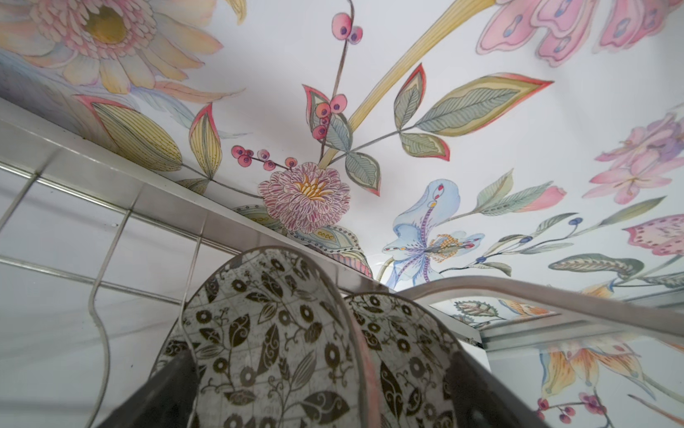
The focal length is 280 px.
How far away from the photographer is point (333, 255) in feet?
1.111

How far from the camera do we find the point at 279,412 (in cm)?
13.9

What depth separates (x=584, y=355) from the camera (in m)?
0.463

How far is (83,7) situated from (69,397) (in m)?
0.189

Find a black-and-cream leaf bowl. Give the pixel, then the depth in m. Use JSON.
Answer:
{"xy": [273, 351], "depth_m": 0.151}

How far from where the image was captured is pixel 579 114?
0.214 metres

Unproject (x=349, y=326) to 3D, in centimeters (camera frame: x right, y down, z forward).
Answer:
(0.2, 3.3, 8.9)

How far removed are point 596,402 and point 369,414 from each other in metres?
0.541

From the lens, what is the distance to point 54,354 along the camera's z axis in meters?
0.125

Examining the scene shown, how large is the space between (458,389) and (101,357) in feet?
0.560

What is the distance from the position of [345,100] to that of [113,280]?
18.2cm

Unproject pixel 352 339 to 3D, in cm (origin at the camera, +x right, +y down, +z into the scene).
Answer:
(0.3, 3.6, 8.7)

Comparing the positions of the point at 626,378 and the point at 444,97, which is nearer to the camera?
the point at 444,97

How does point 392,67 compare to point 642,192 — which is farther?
point 642,192

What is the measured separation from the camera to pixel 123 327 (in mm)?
149

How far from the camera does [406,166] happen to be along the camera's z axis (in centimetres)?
24.8

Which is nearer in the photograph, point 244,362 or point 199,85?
point 244,362

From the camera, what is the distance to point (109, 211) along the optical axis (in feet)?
0.544
